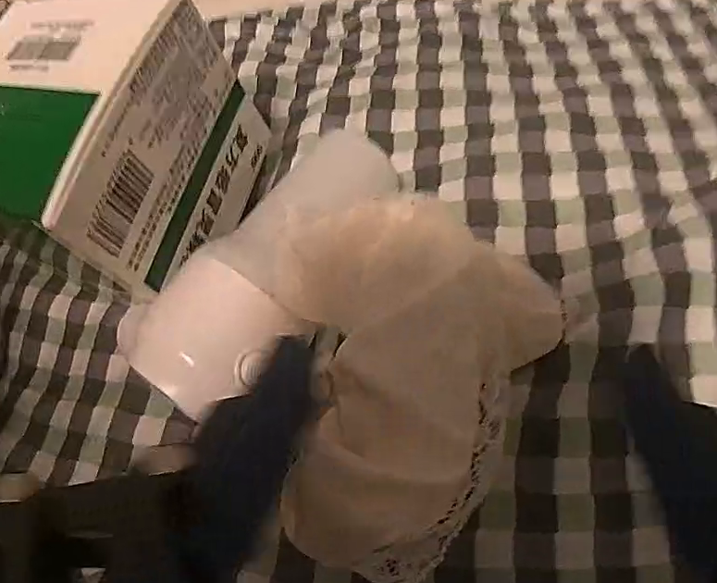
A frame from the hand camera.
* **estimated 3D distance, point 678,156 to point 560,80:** 6.2 cm.
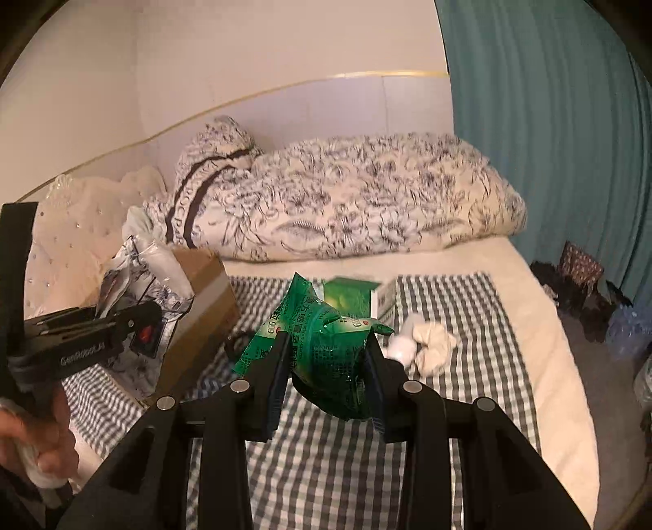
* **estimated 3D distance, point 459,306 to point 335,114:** 112.1 cm.
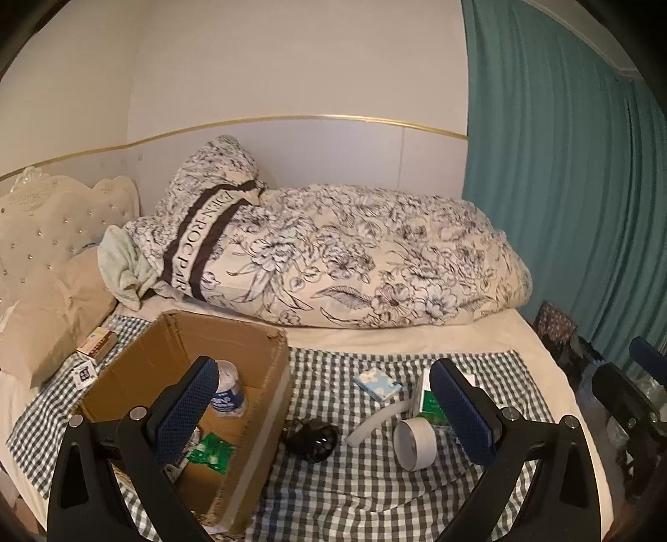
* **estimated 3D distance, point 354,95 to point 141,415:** 134.1 cm.
